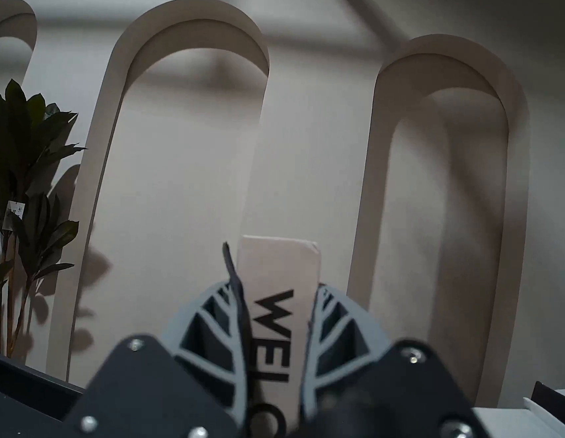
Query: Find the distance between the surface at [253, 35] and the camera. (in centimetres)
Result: Around 155.6 centimetres
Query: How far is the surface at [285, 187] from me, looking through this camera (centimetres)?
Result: Around 139.0 centimetres
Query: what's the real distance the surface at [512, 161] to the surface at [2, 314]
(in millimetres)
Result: Around 2587 millimetres
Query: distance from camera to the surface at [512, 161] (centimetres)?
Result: Around 152.2 centimetres
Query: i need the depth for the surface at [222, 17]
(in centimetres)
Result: Around 157.4 centimetres
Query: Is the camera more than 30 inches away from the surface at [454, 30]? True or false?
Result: True
